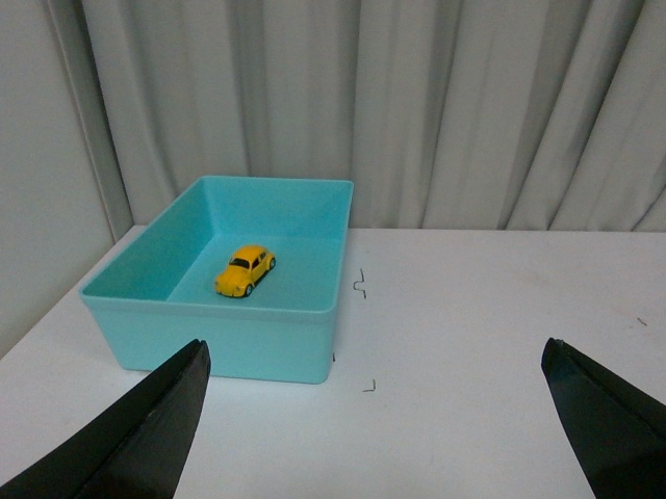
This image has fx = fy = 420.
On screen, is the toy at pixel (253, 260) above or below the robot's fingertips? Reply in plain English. In the image, the toy at pixel (253, 260) is above the robot's fingertips.
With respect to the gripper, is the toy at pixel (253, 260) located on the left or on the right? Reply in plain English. With the gripper as reference, the toy at pixel (253, 260) sits to the left.
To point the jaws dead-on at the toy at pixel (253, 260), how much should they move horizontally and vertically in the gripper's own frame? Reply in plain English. The alignment correction needed for the toy at pixel (253, 260) in the tool frame is 0.108m to the left and 0.198m down.
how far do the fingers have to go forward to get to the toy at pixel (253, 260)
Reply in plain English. The toy at pixel (253, 260) lies ahead of the gripper tips, along the gripper axis, by 0.374m.
